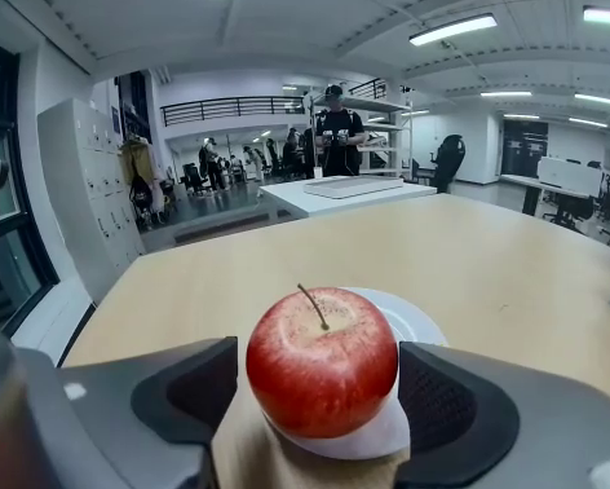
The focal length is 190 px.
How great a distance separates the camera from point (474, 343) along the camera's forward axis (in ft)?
0.408

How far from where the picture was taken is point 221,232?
8.978 ft

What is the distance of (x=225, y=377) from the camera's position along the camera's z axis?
7.3cm

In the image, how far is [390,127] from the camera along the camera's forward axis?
9.906 feet

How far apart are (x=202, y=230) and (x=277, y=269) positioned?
2815 millimetres

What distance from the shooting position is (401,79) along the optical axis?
3.258 m

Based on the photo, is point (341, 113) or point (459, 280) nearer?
point (459, 280)

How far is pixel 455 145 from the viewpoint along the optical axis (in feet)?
4.753

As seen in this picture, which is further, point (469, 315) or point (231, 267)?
point (231, 267)

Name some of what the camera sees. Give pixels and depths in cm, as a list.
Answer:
- small white plate (416, 317): 15.3 cm
- red apple (322, 364): 6.4 cm

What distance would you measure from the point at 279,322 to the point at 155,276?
0.344m

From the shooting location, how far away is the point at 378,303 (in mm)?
180

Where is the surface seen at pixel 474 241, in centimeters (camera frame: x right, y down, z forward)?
(30.5, -0.6, 28.2)

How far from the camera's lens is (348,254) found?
0.998 feet

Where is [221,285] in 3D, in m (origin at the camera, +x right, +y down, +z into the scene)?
(-0.118, 0.057, 0.264)

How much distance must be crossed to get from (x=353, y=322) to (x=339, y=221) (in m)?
0.387

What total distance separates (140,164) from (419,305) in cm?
353.7

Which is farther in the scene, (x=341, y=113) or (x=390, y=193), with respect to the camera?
(x=341, y=113)
